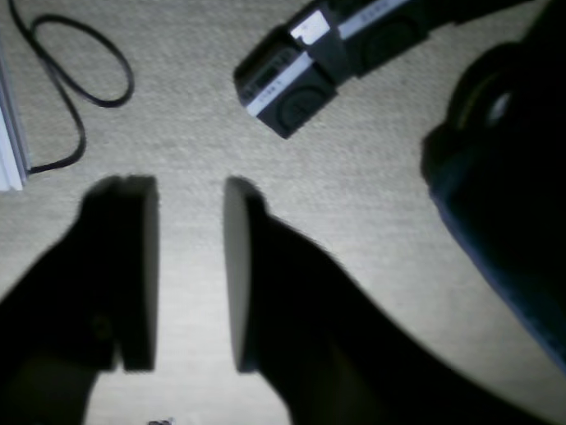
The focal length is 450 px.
Q1. Is the camera more than 2 m away from point (387, 289)?
1) No
2) Yes
A1. 1) No

Q2. In terms of depth, which comes first from the camera: point (186, 335) or point (315, 45)?
1) point (315, 45)
2) point (186, 335)
A2. 1) point (315, 45)

Q3. camera-to-point (500, 353) minus camera-to-point (144, 132)?
1) 3.124 m
2) 1.777 m
3) 0.576 m
4) 1.011 m
A3. 3) 0.576 m

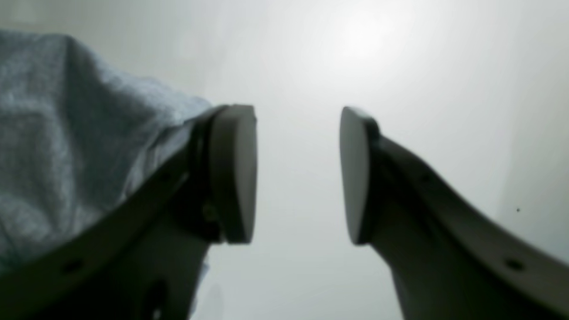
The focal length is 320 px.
Q4. Is the camera more than 0.097 m away from point (64, 98)?
1) No
2) Yes
A4. 2) Yes

Q5. In terms of depth, which comes first from the camera: point (488, 125) or point (374, 31)?
1) point (374, 31)
2) point (488, 125)
A5. 1) point (374, 31)

Q6. camera-to-point (63, 61) minus camera-to-point (450, 218)?
1) 0.126 m
2) 0.031 m
3) 0.063 m
4) 0.015 m
A6. 1) 0.126 m

